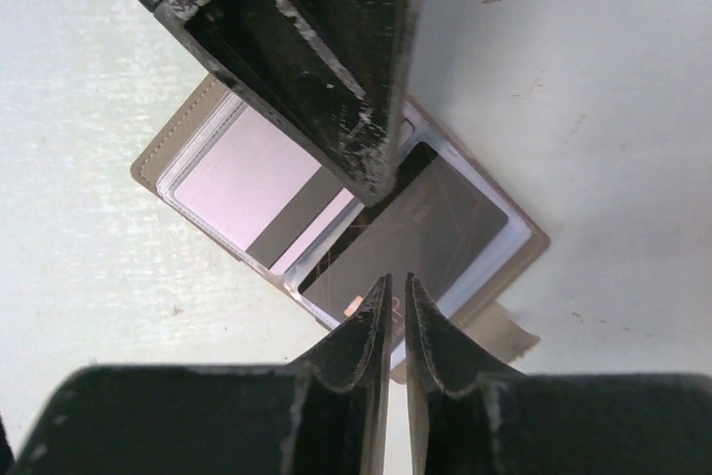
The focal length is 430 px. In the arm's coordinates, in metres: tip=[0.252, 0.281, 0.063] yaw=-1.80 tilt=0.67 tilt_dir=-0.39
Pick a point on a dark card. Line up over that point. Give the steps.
Dark card: at (423, 235)
Spot straight below the gripper: (386, 255)
Gap right in the image ≈ 0.016 m
Gap up in the image ≈ 0.009 m
Image right, in the arm's axes = (cos(yaw), sin(yaw)) = (cos(-1.80), sin(-1.80)) = (-0.227, -0.974)
Image up, in the arm's axes = (-sin(yaw), cos(yaw)) = (0.974, -0.227)
Move = gap right × image right + gap up × image up = 0.016 × (-0.227, -0.974) + 0.009 × (0.974, -0.227) = (0.005, -0.018) m
Target = tip + move = (0.252, 0.281) + (0.005, -0.018) = (0.257, 0.263) m
Length of the move = √(0.005² + (-0.018)²) = 0.019 m
Lined up to begin with (within 0.02 m)? 0.019 < 0.02, so yes
